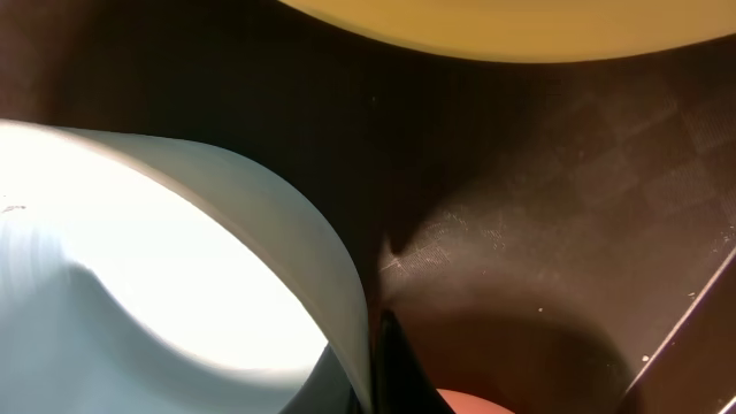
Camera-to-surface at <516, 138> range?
8.7 cm.
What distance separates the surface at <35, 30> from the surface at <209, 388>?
11.3 cm.
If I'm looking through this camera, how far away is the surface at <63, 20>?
8.7 cm.
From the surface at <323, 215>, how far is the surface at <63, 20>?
7.7 cm.
